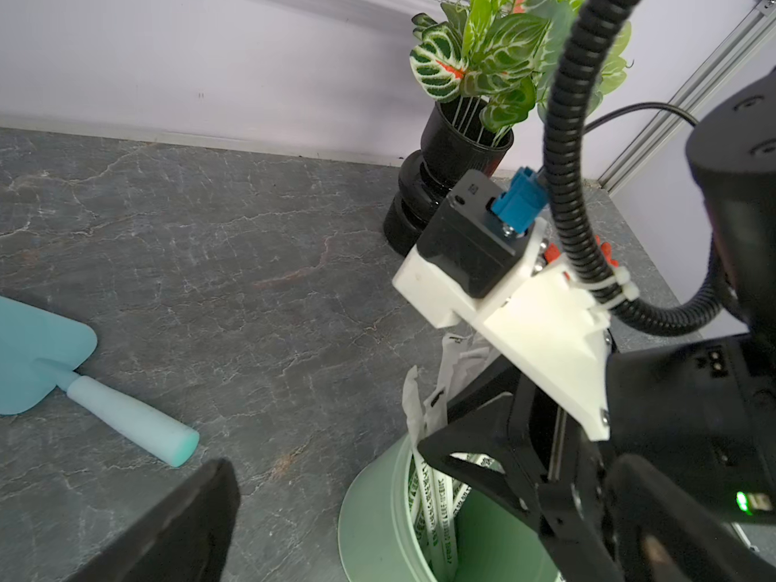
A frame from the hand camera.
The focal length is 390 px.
> Wedging a spacer between the teal trowel near [18, 348] and the mint-green cup near [397, 571], should it be placed just right or left of the mint-green cup near [397, 571] in the image?
Left
> Reading the image from its right edge, does the mint-green cup near [397, 571] come later than the teal trowel near [18, 348]?
No
